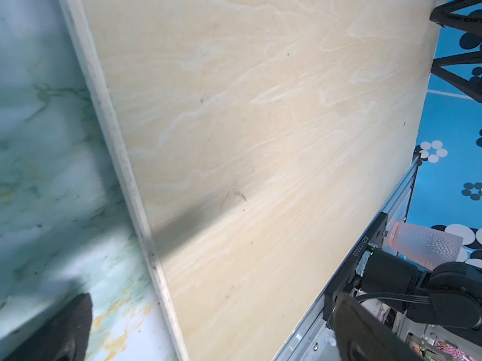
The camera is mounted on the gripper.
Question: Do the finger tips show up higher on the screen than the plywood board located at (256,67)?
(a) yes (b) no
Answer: (b)

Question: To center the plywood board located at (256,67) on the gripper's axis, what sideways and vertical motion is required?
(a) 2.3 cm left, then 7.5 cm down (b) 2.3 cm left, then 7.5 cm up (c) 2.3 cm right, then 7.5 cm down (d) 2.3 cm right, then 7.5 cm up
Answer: (d)

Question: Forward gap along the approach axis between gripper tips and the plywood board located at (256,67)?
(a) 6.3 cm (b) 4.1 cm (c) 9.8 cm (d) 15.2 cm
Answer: (a)

